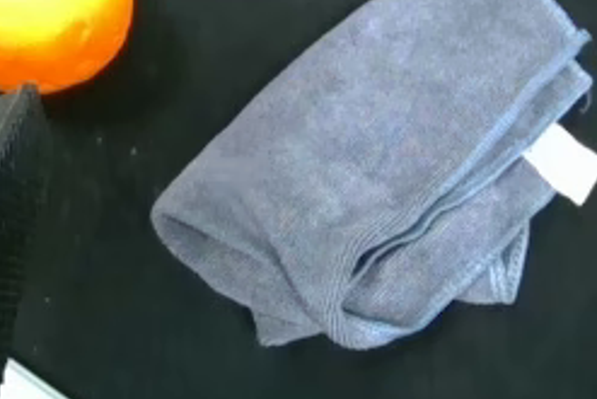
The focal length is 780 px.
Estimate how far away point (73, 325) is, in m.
0.263
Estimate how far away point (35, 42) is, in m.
0.246
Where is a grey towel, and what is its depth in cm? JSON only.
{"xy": [344, 214], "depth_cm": 26.3}
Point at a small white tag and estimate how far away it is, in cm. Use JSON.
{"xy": [559, 155], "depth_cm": 30.7}
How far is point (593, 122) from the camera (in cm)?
34.2
